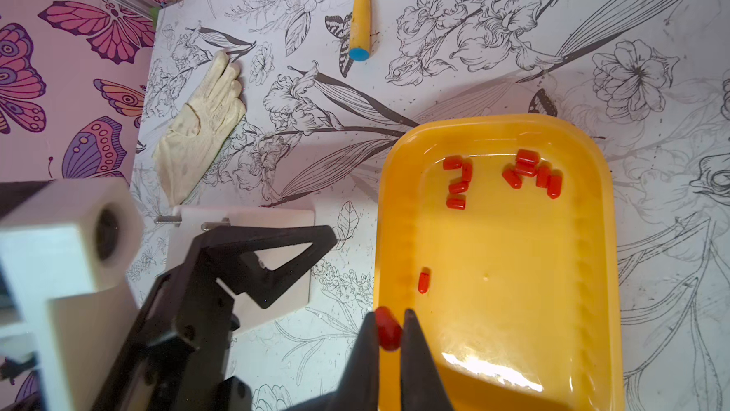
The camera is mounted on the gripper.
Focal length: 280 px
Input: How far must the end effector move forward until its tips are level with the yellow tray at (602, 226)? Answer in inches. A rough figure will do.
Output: approximately 3 inches
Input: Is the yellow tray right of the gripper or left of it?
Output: right
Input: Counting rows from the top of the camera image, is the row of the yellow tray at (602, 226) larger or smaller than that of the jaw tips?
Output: smaller
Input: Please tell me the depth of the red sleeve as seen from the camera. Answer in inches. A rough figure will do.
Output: approximately 3 inches
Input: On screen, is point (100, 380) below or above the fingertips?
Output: below
